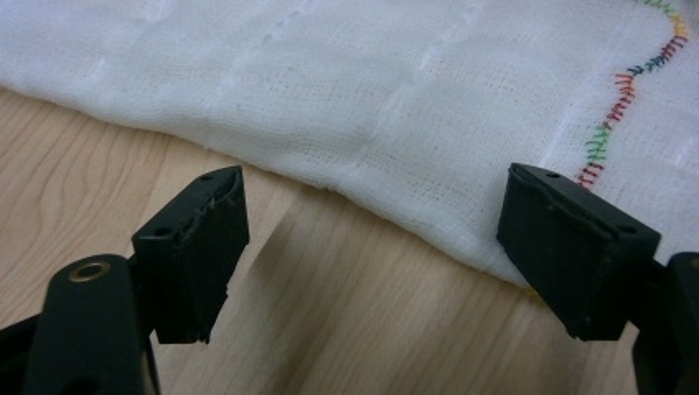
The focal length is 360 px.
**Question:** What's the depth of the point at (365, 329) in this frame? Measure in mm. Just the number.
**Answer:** 99

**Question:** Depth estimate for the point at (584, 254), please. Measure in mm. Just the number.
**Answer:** 69

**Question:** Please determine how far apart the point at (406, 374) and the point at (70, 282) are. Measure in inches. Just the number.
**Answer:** 3.1

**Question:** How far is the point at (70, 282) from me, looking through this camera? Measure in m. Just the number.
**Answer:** 0.062

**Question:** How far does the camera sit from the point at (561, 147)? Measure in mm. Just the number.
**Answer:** 102

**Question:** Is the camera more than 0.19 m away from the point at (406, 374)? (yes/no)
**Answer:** no

